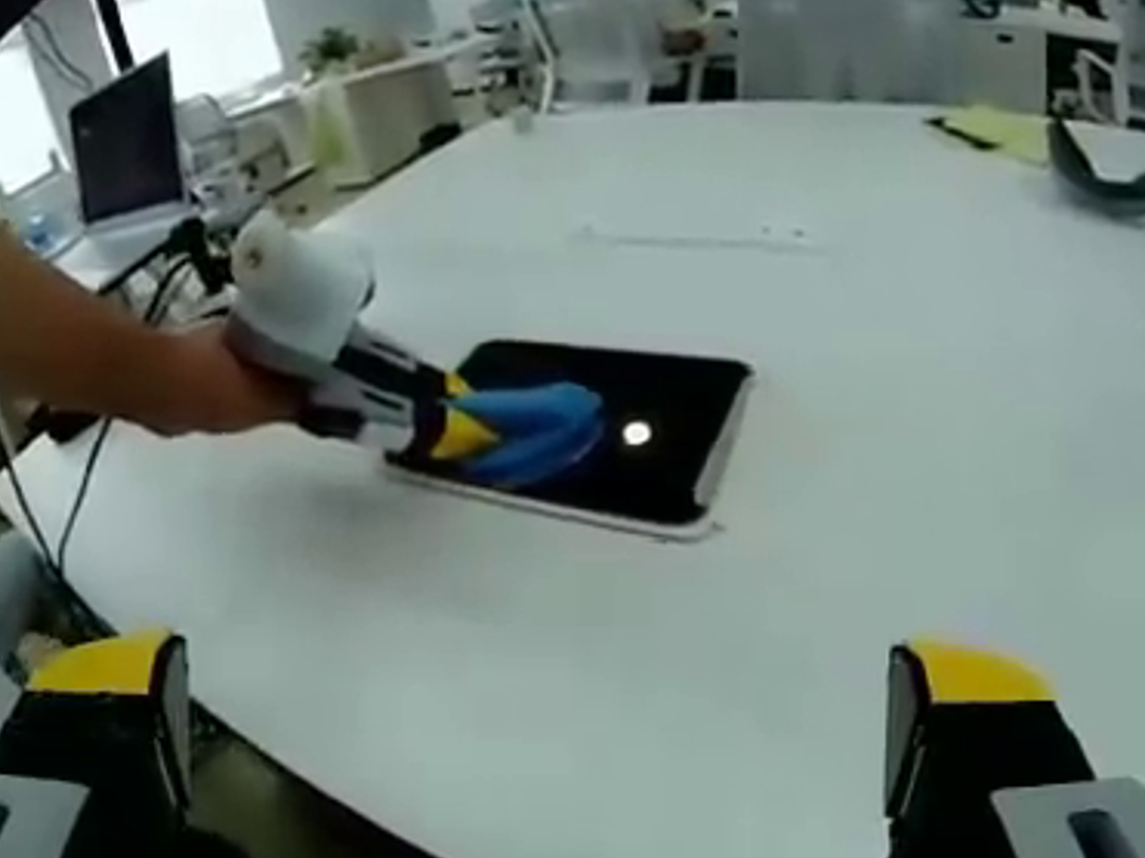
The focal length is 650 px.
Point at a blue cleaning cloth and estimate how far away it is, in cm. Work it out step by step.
Position in the image: (547, 427)
Endpoints: (524, 390), (533, 482)
Size in the image = sqrt((533 - 524)^2 + (482 - 390)^2) = 92 px
Real size ≈ 5.8 cm
Distance from the camera = focal length * real size / size in the image = 650 * 5.8 / 92 = 41.0 cm
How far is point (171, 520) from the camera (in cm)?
44.7
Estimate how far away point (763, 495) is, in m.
0.345
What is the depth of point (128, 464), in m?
0.530
